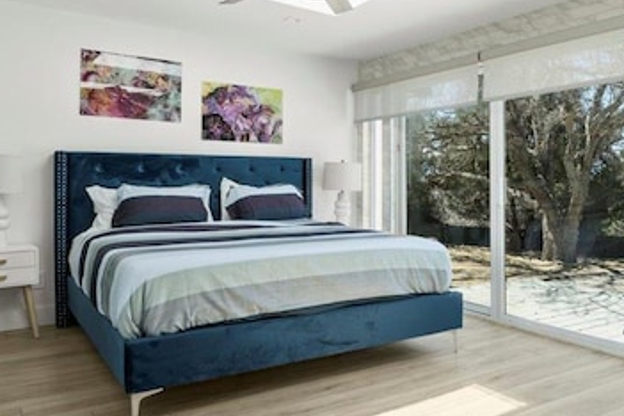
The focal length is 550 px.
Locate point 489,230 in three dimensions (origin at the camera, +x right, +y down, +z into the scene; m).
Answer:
(1.48, 0.18, 4.40)

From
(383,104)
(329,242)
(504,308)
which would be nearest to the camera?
(329,242)

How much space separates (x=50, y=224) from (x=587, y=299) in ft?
13.2

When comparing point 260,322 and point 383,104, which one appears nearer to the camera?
point 260,322

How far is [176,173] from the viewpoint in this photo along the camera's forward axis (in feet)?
15.6

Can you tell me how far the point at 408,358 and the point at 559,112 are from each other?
209 centimetres

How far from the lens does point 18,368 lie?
3.40m

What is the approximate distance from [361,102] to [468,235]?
5.92 feet

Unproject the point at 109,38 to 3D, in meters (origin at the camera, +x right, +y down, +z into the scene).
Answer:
(-1.59, -1.36, 4.47)

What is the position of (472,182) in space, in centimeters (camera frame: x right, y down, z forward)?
(140, -23, 461)

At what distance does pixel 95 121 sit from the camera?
14.8 feet

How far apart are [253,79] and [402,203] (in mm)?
1891

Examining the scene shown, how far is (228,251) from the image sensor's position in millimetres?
2999

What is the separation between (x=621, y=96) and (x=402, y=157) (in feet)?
7.57

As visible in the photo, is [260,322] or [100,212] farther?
[100,212]

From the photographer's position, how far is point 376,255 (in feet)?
10.5

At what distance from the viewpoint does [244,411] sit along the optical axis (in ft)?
8.96

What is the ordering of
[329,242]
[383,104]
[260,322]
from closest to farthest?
[260,322], [329,242], [383,104]

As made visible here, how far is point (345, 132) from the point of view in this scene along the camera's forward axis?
571 cm

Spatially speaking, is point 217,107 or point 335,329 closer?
point 335,329

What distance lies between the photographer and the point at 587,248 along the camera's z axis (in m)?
3.73

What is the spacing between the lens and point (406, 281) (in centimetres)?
329

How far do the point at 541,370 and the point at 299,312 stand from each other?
1.47 metres
